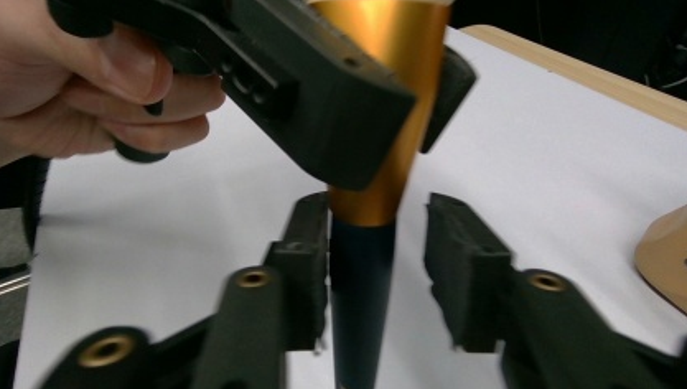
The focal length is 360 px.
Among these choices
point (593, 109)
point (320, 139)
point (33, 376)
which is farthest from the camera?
point (593, 109)

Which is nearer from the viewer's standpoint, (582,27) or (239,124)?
(239,124)

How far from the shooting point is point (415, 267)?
222 mm

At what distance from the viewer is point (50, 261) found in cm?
24.3

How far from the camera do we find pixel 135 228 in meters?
0.26

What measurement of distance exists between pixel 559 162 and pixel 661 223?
0.310ft

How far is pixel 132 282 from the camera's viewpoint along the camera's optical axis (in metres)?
0.23

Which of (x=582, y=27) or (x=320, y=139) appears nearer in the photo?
(x=320, y=139)

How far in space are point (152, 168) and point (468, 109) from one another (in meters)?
0.30

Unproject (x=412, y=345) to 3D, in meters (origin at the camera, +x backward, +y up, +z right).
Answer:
(-0.188, -0.079, 0.036)

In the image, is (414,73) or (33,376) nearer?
(414,73)

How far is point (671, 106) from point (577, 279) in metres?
0.29

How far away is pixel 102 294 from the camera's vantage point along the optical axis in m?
0.22

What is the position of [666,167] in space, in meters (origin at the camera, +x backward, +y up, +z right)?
(-0.275, 0.021, 0.249)

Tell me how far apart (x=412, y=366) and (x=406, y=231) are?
0.09 m

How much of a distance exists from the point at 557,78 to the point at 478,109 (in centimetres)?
11.5

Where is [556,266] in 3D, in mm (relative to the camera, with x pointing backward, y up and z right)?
(-217, -44, 130)

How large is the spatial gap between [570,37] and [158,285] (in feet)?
4.67

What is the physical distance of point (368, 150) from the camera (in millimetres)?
62

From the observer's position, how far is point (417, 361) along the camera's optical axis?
182 millimetres

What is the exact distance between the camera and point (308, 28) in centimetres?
6.1

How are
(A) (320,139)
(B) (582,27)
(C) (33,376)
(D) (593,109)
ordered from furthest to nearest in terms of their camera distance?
(B) (582,27) > (D) (593,109) > (C) (33,376) > (A) (320,139)

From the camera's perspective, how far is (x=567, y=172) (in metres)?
0.28
